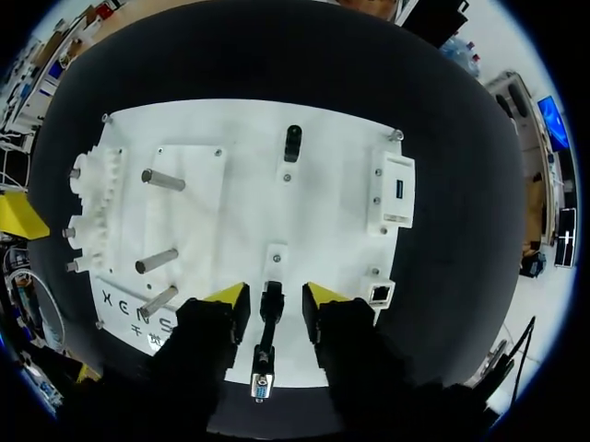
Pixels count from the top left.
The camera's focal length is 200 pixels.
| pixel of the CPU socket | no CPU socket in this image |
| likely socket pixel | (382, 293) |
